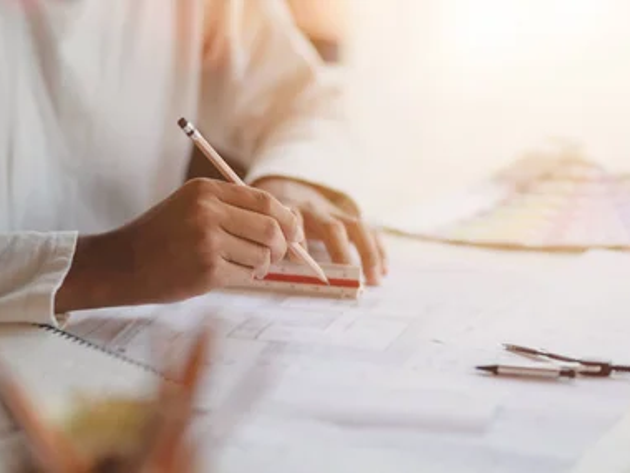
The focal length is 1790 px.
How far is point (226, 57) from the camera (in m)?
1.653
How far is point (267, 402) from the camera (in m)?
1.134
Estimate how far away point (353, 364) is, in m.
1.207
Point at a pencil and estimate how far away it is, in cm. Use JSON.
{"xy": [239, 181], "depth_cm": 131.6}
